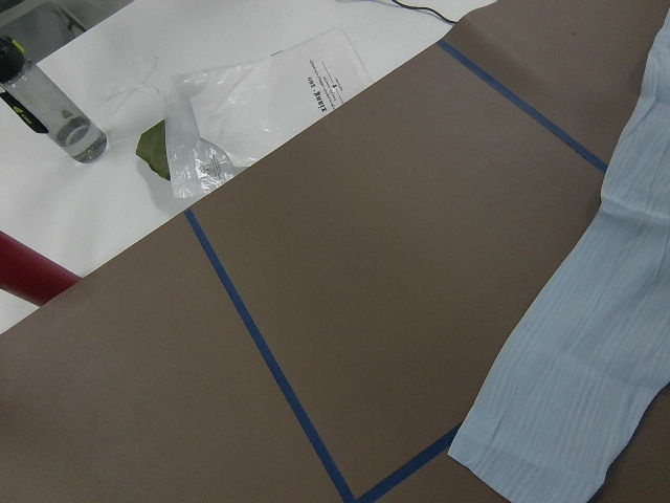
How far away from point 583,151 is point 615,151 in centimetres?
3.0

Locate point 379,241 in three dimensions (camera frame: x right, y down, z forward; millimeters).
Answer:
(48, -14, 534)

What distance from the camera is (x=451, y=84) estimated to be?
60.9cm

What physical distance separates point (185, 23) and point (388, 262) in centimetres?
74.0

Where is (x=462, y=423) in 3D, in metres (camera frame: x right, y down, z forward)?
(0.112, 0.150, 0.430)

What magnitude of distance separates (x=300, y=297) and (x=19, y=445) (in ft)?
1.138

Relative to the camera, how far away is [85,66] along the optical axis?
3.227 feet

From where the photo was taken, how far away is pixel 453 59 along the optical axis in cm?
62.6

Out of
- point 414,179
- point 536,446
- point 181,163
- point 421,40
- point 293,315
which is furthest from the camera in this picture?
point 421,40

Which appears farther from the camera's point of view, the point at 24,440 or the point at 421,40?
the point at 421,40

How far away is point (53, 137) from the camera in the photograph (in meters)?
0.804

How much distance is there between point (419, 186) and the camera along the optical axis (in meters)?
0.554

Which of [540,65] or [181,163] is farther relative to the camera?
[181,163]

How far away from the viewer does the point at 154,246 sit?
1.985 feet

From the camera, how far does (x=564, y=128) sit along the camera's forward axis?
542 mm

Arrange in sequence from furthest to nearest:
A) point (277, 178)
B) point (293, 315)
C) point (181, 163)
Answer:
point (181, 163) > point (277, 178) > point (293, 315)

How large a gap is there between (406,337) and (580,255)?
0.187 metres

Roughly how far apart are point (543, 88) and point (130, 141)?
665 mm

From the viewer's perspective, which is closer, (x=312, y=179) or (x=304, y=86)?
(x=312, y=179)

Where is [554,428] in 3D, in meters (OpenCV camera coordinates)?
(0.185, 0.147, 0.412)

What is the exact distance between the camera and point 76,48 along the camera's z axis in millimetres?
1020

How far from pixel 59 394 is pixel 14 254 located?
0.199 meters

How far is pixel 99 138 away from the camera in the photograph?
850mm
